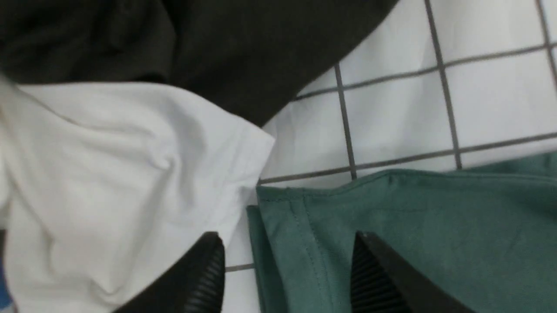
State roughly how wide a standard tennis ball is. A standard tennis ball is about 6.7 centimetres across.
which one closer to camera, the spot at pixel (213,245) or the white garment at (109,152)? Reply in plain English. Measured from the camera, the closer of the spot at pixel (213,245) and the white garment at (109,152) is the spot at pixel (213,245).
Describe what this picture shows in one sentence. Two dark gripper fingers reach in from the bottom edge over overlapping pieces of fabric in dark green, black, plain white and white with a dark grid pattern.
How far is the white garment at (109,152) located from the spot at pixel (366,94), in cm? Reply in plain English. The white garment at (109,152) and the spot at pixel (366,94) are 12.0 cm apart.
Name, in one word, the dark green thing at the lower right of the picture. Fabric
